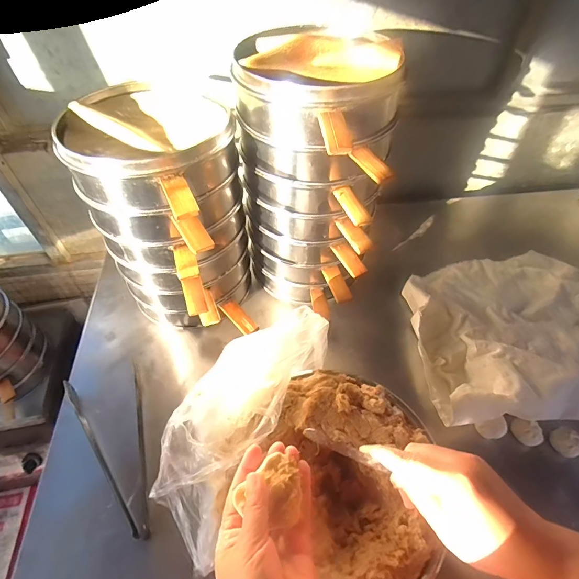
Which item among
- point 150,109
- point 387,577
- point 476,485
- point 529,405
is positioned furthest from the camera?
point 150,109

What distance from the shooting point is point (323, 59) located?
1.611ft

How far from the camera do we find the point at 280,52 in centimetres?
48.7

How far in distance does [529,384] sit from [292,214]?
1.459 feet

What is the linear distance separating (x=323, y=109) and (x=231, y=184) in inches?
7.59

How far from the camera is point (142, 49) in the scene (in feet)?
2.319

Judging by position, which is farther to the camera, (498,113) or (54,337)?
(54,337)

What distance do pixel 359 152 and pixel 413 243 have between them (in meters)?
0.469

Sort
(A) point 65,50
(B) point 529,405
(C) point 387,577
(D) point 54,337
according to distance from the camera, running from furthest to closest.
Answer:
(D) point 54,337 → (A) point 65,50 → (B) point 529,405 → (C) point 387,577

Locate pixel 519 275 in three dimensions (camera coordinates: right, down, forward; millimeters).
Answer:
(474, -30, 743)

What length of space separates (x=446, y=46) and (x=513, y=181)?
1.404ft

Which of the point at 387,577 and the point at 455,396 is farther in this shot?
the point at 455,396

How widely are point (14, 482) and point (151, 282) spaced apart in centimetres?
99.3

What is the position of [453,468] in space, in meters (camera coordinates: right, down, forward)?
(0.128, 0.140, 0.283)

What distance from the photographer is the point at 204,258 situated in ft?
1.996

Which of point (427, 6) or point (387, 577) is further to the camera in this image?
point (427, 6)

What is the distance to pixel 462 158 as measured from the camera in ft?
3.060

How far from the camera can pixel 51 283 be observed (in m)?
1.103

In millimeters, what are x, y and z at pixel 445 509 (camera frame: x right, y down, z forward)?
(118, 166, 272)

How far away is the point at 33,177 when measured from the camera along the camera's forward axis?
81.9 cm

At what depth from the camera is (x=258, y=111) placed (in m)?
0.487

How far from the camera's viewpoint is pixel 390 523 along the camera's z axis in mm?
425

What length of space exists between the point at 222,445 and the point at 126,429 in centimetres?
23.4
